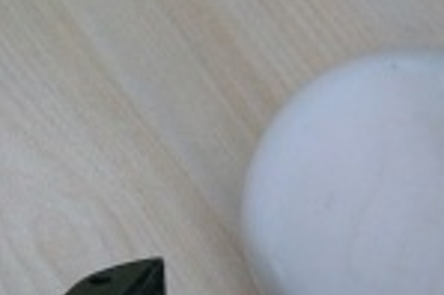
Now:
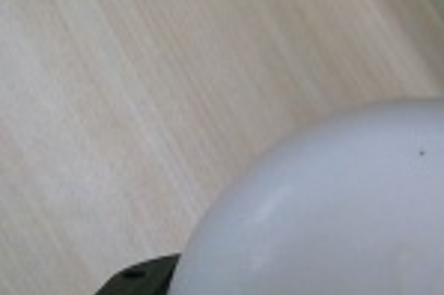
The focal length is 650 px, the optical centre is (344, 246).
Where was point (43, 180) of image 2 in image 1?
out of view
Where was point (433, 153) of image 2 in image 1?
moved
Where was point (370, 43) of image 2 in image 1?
out of view
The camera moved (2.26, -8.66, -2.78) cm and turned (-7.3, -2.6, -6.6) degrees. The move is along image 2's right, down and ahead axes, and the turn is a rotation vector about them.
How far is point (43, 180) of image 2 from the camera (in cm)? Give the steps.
Same point in image 1: out of view, so can't triangulate
Estimated depth ≈ 18.2 cm
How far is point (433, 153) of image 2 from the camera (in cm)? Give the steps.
Same point in image 1: it moved, so can't triangulate
Estimated depth ≈ 7.0 cm
